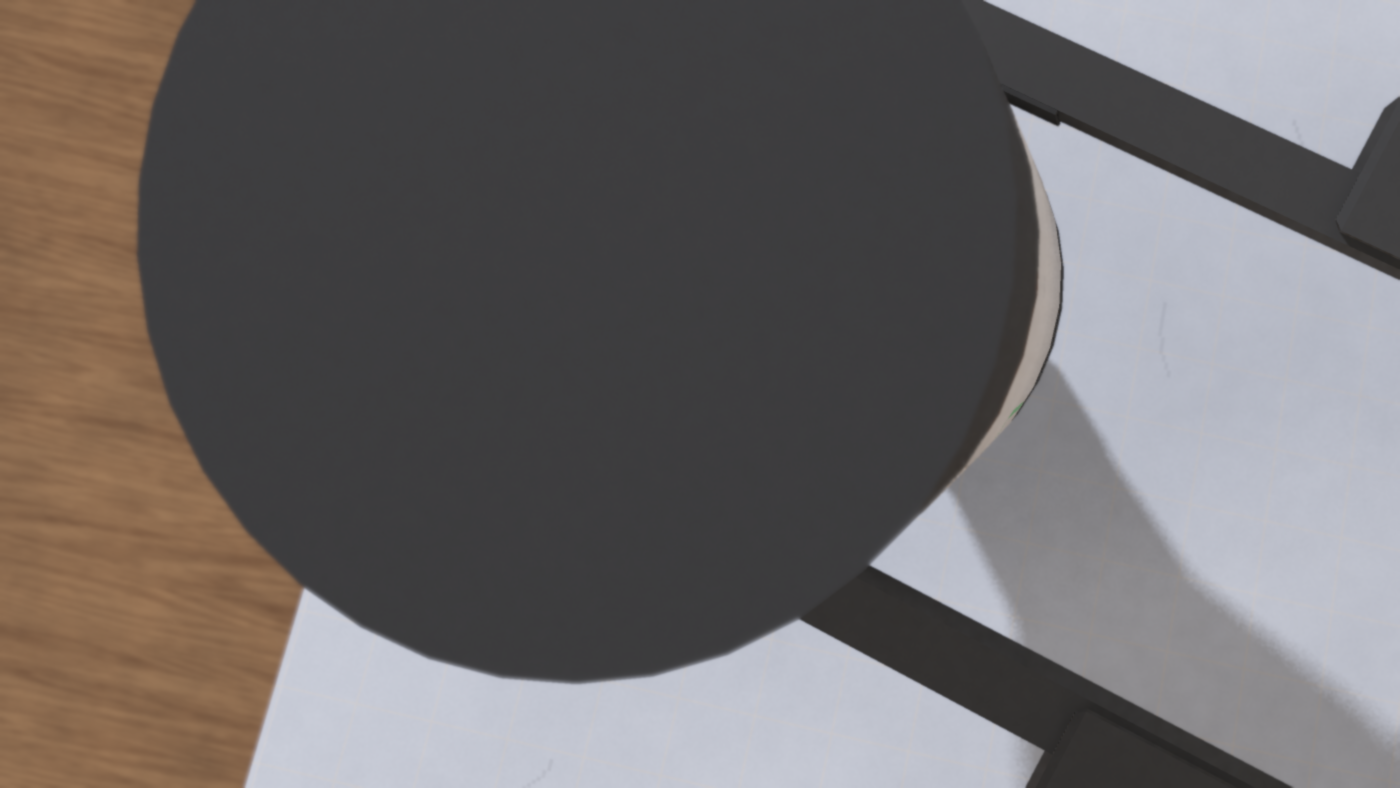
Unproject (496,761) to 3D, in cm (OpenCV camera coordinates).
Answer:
(-3.8, 6.9, 34.5)

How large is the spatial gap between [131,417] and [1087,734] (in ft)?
3.539

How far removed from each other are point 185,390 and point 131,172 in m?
1.201

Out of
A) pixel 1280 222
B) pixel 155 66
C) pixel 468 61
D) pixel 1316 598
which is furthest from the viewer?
pixel 155 66

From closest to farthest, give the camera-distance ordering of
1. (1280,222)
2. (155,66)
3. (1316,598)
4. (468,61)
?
(468,61) < (1280,222) < (1316,598) < (155,66)

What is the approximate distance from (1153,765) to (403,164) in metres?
0.134

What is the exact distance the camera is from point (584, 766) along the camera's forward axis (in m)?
0.345

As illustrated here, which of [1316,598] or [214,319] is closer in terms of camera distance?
[214,319]

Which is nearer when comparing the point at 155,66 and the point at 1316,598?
the point at 1316,598

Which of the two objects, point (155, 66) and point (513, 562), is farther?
point (155, 66)

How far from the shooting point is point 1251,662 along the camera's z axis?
0.351 metres

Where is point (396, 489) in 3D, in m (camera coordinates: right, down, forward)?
(-0.020, 0.006, 0.124)

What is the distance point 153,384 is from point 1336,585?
0.992 metres

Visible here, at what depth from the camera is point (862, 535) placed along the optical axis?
0.117 meters

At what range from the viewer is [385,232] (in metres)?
0.123

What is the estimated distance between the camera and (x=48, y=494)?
1198mm

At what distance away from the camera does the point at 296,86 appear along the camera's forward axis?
124mm

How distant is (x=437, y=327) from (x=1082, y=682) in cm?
13.3

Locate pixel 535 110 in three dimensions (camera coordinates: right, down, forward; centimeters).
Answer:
(-1.1, -1.9, 12.1)

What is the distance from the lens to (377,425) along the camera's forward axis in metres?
0.124

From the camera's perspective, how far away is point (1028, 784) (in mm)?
235

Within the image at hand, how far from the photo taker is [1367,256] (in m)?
0.215
